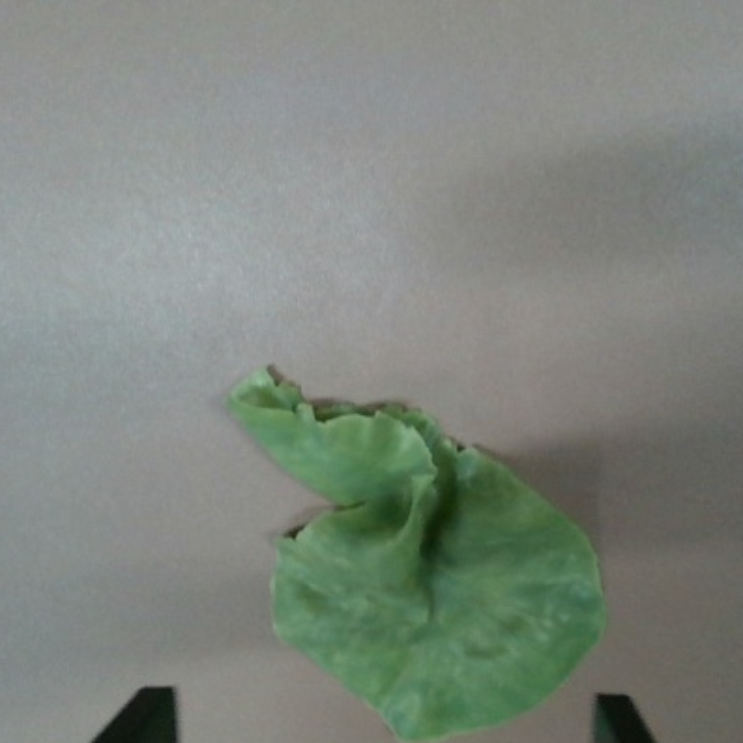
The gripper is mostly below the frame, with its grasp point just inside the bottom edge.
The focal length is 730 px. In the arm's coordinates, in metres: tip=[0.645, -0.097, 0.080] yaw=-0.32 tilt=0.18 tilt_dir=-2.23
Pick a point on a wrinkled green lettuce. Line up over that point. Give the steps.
Wrinkled green lettuce: pixel (446, 590)
Going straight down, the gripper lands at: (414, 588)
Error right in the picture ≈ 0.010 m
Error up in the picture ≈ -0.003 m
Picture right, in the arm's axes = (cos(yaw), sin(yaw)) = (cos(-0.32), sin(-0.32)) = (0.949, -0.315)
Picture up, in the arm's axes = (-sin(yaw), cos(yaw)) = (0.315, 0.949)
Move = error right * picture right + error up * picture up = 0.010 * (0.949, -0.315) + (-0.003) * (0.315, 0.949) = (0.009, -0.006) m
Goal = tip + move = (0.645, -0.097) + (0.009, -0.006) = (0.654, -0.103) m
Length of the move = sqrt(0.009^2 + (-0.006)^2) = 0.011 m
Already lined up (within 0.02 m)? 0.011 < 0.02, so yes
